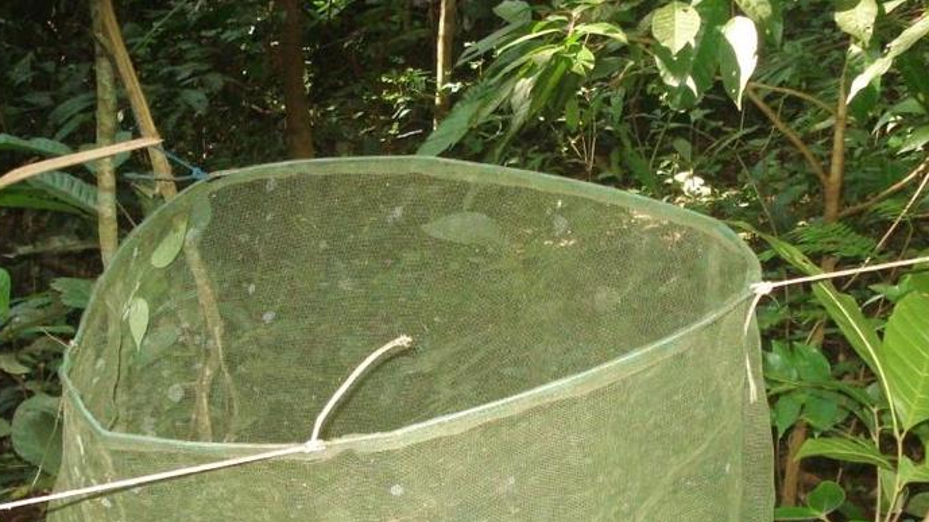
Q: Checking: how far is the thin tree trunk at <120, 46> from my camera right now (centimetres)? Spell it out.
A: Three hundred eighteen centimetres
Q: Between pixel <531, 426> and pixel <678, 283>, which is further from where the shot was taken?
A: Pixel <678, 283>
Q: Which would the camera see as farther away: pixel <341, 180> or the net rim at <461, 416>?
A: Pixel <341, 180>
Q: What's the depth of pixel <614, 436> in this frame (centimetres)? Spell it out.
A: Two hundred forty-three centimetres
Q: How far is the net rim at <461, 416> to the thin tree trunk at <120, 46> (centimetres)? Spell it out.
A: One hundred twenty-one centimetres
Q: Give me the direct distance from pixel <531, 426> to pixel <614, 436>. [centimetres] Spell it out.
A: Thirteen centimetres
